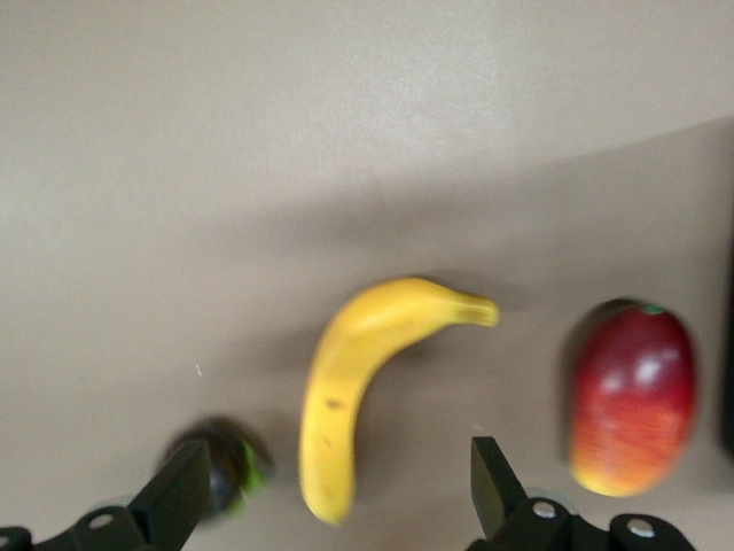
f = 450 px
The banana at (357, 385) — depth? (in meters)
Close to 0.262 m.

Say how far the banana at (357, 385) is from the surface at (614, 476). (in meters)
About 0.158 m, straight-line.

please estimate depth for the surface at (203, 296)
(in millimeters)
Roughly 287 mm from the viewpoint.

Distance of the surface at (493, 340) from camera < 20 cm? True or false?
false

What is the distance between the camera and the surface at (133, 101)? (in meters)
0.257 m.

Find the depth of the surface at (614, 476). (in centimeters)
25.5 cm.

